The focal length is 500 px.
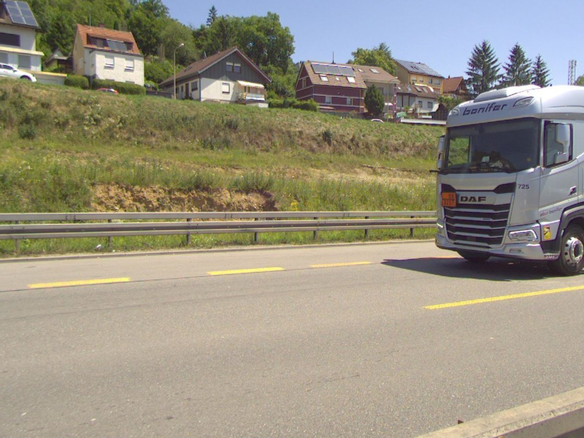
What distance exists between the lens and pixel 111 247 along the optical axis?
11632 mm

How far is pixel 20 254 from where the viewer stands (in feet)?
33.7

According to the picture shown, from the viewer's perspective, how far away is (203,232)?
50.7 feet

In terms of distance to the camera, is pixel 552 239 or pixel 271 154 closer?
pixel 552 239

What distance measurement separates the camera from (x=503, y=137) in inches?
488

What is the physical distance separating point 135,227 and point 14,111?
24.9 m

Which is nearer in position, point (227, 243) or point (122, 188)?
point (227, 243)

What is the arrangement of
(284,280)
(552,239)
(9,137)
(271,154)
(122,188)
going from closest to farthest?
(284,280) → (552,239) → (122,188) → (9,137) → (271,154)

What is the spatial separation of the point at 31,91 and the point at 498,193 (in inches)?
1321

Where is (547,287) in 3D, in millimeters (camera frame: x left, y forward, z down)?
(-4071, 8174, 1049)

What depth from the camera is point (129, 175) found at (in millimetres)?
18192

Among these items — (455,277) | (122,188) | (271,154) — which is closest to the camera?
(455,277)

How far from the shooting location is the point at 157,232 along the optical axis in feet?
48.9

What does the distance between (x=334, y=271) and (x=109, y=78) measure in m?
50.1

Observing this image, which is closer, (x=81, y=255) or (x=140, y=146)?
(x=81, y=255)

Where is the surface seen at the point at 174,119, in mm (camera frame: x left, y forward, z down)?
(9511, 39893, -7760)

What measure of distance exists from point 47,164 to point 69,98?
21044 mm

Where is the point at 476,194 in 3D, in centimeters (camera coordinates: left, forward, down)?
(-398, 1094, -51)

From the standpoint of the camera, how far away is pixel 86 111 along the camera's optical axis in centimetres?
3489

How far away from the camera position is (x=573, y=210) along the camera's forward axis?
9975mm

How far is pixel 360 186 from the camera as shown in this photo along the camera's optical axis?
22659 millimetres

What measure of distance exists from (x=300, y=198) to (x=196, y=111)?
81.6ft

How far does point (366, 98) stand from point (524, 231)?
64261mm
